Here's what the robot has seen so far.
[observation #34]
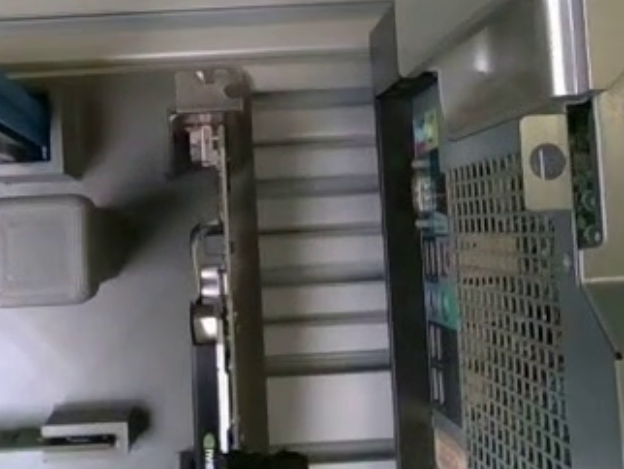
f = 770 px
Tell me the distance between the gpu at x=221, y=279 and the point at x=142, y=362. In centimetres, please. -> 9.5 cm
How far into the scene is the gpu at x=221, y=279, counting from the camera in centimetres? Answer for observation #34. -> 26.2 cm
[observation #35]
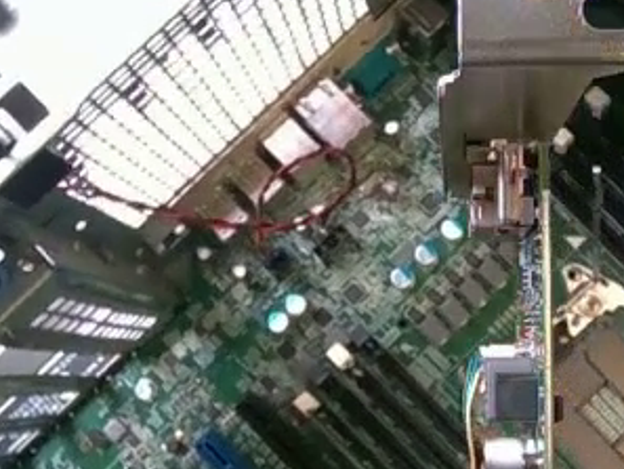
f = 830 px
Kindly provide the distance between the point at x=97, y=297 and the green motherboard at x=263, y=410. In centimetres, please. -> 8.4 cm
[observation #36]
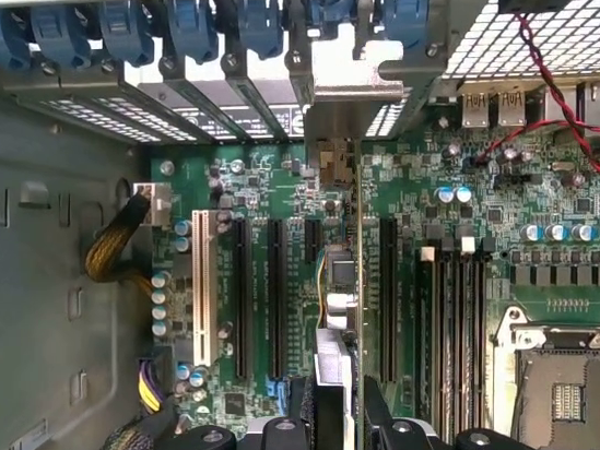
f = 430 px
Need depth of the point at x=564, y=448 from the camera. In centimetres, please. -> 22.8 cm
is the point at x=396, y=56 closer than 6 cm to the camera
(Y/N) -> N
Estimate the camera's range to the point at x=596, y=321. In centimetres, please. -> 22.8 cm
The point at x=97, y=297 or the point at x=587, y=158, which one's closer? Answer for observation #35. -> The point at x=97, y=297
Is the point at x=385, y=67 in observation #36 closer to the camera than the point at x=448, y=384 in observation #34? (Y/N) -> Y
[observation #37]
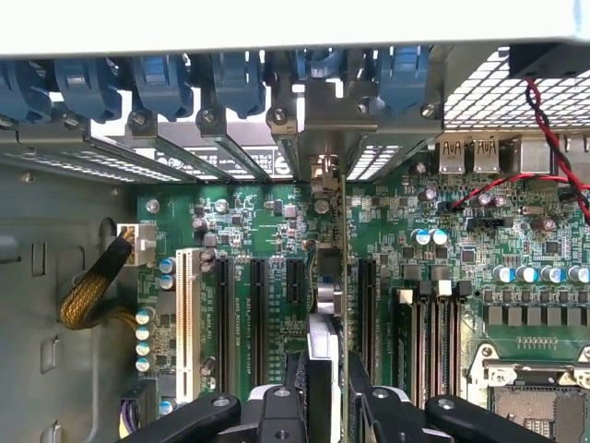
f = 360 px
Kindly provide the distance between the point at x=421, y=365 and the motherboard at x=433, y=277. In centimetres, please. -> 5.0 cm
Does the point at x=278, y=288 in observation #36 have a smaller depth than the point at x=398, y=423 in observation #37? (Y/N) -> N
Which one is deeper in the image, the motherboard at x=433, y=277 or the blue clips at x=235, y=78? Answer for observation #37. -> The motherboard
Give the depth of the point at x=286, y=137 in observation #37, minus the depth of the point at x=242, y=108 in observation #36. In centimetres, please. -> -7.3 cm
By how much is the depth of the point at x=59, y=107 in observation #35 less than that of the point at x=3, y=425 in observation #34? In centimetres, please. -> 14.1 cm
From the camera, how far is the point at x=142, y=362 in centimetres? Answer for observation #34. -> 33.5 cm
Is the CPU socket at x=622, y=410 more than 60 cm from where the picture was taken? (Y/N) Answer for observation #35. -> N
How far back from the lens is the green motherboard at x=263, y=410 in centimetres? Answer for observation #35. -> 31.0 cm
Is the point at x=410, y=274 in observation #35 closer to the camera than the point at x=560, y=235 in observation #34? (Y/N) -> N
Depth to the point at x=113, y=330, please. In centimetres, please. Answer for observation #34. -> 33.3 cm
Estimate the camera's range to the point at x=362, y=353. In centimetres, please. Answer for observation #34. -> 35.3 cm
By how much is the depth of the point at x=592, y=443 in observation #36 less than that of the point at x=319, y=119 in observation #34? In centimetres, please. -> 12.2 cm
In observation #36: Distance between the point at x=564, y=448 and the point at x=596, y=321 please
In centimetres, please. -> 7.0 cm
